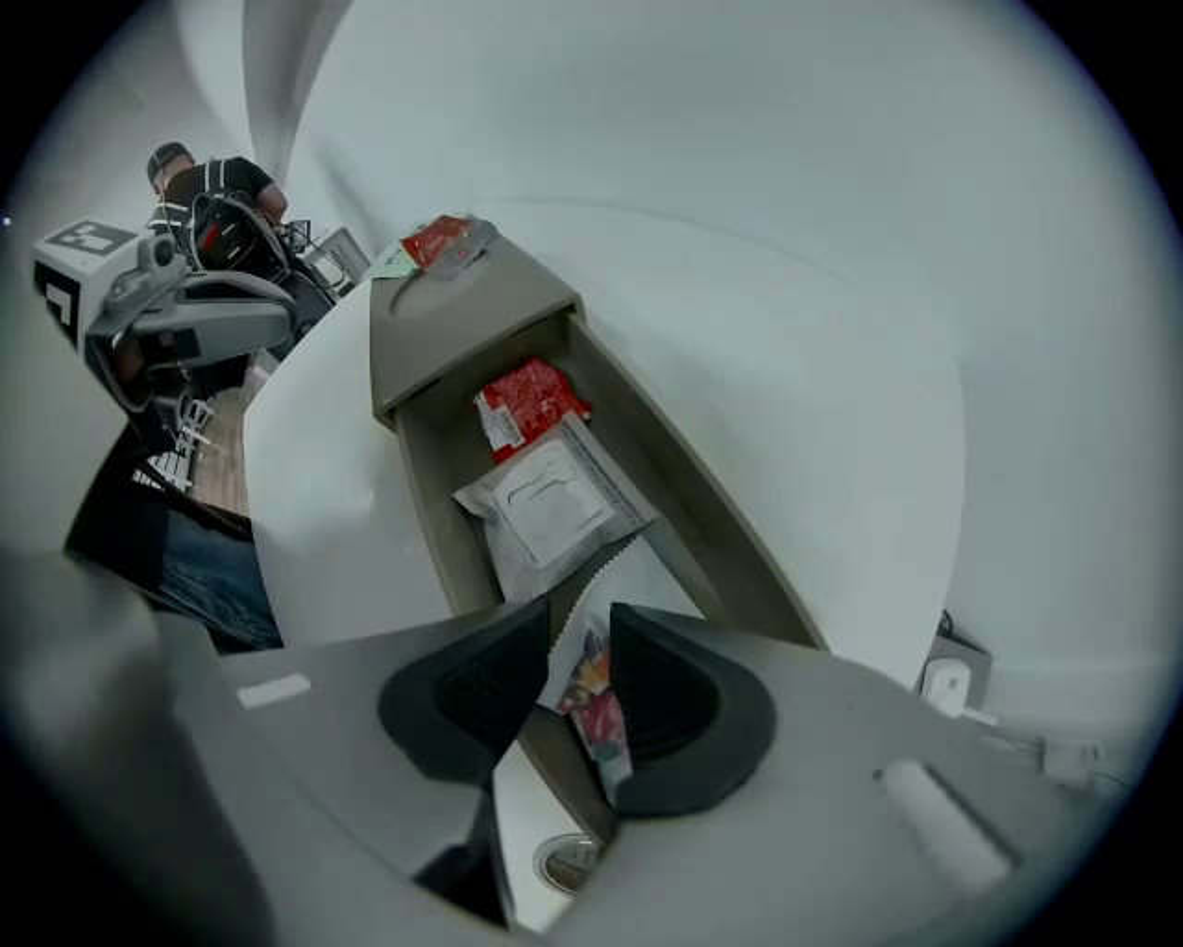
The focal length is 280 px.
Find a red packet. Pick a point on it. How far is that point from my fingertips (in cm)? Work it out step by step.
Where the fingertips would meet: pixel (569, 596), depth ≈ 10.7 cm
Red packet: pixel (527, 400), depth ≈ 15.8 cm
Forward = object depth - fingertip depth = 15.8 - 10.7 = 5.1 cm
Right of the fingertips ≈ -2.7 cm
Down from the fingertips ≈ -9.1 cm
Straight-line distance = √(forward² + right² + down²) = √(5.1² + (-2.7)² + (-9.1)²) = 10.8 cm
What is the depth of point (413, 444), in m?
0.125
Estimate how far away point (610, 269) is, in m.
0.240
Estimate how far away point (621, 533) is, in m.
0.128
